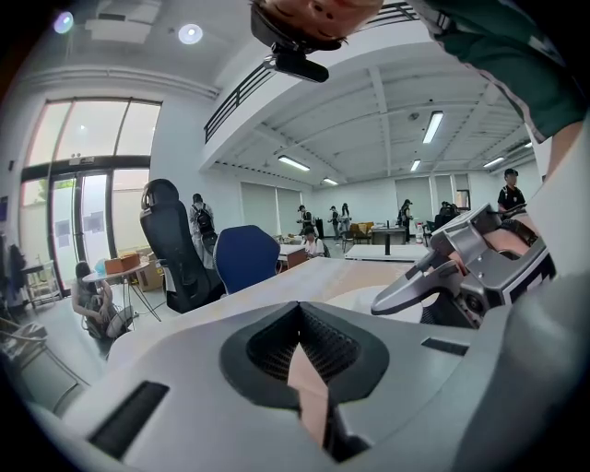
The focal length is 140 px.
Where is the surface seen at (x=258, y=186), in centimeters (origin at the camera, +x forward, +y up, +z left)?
(425.9, 156.2, 122.2)

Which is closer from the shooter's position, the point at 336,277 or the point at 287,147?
the point at 336,277

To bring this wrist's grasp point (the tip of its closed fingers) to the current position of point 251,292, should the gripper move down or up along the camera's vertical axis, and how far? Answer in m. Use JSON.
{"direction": "down", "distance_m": 0.078}

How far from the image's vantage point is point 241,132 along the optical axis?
1776 mm

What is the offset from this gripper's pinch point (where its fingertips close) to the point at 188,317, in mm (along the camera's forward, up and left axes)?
(86, -98, 206)

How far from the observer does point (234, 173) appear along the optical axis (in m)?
3.472

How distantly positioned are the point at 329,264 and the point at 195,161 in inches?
147.69

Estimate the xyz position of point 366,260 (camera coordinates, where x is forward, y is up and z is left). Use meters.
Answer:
(1.040, -0.202, -0.557)

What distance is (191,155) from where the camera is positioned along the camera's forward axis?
251.6cm

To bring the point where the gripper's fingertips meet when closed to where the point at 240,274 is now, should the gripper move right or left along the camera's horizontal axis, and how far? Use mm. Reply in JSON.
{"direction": "left", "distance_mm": 351}

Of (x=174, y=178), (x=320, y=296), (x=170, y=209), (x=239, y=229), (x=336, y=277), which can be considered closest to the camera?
(x=320, y=296)

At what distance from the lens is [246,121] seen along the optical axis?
155.4cm

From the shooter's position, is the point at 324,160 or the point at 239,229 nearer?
the point at 239,229

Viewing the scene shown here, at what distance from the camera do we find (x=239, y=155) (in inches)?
114.19

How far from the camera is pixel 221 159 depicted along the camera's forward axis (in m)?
2.912

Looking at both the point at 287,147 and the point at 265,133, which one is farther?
the point at 287,147

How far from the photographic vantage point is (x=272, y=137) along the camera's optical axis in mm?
2144

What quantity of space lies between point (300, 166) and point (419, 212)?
4422 millimetres

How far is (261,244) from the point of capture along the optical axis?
91.8 cm

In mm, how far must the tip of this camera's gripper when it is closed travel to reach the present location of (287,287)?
224

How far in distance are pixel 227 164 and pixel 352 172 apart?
4.157m

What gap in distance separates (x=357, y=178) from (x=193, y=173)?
5.120 metres

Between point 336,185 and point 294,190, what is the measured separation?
1687 mm

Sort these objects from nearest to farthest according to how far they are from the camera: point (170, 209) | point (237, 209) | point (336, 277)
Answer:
point (336, 277)
point (170, 209)
point (237, 209)

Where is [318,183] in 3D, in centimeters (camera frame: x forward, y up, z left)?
(530.5, 203.9, -86.2)

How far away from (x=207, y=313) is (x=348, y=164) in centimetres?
486.2

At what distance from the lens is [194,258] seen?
683 mm
